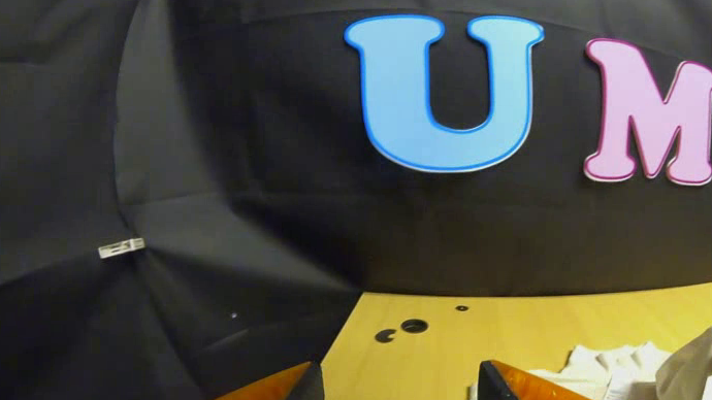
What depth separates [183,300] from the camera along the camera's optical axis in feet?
1.916

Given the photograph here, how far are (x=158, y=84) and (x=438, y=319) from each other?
2.554 feet

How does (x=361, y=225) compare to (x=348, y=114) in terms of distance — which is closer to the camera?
(x=348, y=114)

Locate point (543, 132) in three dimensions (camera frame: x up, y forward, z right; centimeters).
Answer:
(13.8, 48.9, 31.5)

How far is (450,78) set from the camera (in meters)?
0.495

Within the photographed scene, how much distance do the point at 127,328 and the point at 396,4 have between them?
31.76 inches

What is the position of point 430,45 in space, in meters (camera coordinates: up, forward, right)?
(0.293, 0.484, 0.115)

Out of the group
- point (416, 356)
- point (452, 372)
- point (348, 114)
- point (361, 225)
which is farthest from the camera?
point (361, 225)

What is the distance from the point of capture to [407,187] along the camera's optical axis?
591 millimetres

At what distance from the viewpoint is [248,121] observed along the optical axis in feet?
1.936

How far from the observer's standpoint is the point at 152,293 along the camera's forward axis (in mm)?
542

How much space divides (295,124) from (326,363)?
467 millimetres

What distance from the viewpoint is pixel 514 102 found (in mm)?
482

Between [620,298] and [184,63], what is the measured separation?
3.659 ft

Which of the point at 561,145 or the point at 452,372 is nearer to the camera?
the point at 452,372

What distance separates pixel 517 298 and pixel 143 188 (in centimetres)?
81.9

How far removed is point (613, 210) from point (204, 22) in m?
0.918

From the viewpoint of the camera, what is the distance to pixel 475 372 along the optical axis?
417mm

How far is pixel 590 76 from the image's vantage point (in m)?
0.433

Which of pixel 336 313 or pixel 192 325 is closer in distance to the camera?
pixel 192 325

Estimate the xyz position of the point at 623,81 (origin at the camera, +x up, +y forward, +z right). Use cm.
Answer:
(25.6, 41.0, 46.4)

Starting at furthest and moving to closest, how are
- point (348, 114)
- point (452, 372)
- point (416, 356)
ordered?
point (348, 114) → point (416, 356) → point (452, 372)

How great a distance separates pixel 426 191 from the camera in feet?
1.924
